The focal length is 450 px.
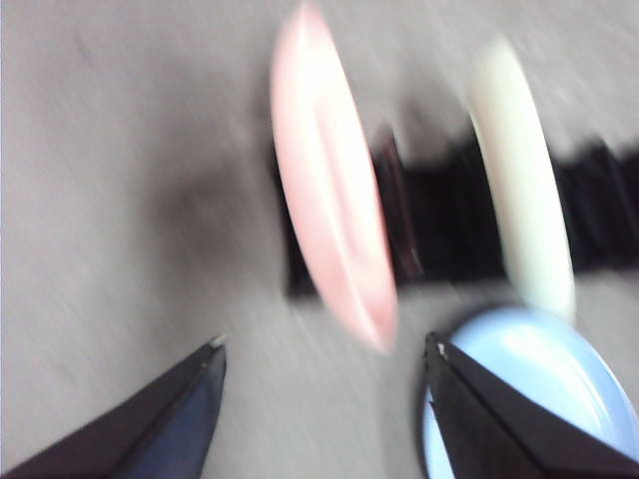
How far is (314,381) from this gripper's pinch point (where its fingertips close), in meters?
0.233

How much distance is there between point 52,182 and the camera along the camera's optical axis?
33.0cm

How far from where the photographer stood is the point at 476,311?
0.404 meters

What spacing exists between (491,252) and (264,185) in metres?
0.189

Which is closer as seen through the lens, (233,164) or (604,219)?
(233,164)

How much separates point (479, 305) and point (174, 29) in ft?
1.195

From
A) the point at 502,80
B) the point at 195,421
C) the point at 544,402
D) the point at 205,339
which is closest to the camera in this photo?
the point at 195,421

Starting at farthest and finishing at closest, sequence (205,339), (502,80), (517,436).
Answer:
(205,339) → (502,80) → (517,436)

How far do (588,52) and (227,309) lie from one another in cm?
53.9

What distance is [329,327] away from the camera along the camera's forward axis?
359 millimetres

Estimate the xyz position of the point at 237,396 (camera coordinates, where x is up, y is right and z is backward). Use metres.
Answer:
(-0.112, -0.064, -0.324)

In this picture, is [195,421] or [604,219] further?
[604,219]

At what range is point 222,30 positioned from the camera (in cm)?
41.4

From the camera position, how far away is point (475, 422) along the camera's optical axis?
0.089 m

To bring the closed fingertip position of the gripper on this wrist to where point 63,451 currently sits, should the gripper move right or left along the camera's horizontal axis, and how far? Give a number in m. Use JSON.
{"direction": "left", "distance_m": 0.044}

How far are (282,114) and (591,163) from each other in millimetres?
345

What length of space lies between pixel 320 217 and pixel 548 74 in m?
0.440

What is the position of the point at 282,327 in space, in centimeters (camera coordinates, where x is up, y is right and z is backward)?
(-6.7, -3.5, -34.8)

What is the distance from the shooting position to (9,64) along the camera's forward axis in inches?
13.65

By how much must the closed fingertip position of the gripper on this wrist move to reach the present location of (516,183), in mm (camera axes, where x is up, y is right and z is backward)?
(63, 108, -140)

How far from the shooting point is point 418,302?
38.9 cm

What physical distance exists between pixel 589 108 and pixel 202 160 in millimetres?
447

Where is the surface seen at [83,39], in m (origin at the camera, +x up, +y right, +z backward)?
(0.164, -0.199, -0.371)

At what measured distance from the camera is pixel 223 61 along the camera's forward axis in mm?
405

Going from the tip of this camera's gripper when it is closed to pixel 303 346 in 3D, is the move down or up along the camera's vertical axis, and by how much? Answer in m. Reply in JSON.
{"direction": "down", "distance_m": 0.052}

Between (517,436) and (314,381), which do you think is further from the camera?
(314,381)

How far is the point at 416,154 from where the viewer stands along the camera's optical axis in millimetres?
437
